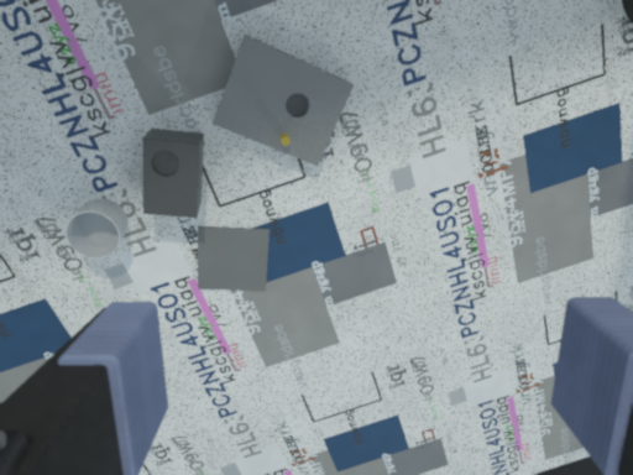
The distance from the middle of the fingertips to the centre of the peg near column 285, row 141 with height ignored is 0.03 metres.
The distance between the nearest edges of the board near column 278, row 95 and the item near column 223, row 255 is 0.08 metres.
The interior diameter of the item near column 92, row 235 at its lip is 0.04 metres.
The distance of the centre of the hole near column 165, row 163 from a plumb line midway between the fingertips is 0.11 metres.
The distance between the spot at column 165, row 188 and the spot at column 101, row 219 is 0.09 metres.
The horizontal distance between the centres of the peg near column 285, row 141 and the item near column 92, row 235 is 0.19 metres.
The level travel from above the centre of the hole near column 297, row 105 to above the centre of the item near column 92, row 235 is 0.21 metres.
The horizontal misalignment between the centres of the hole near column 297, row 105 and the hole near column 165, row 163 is 0.12 metres.
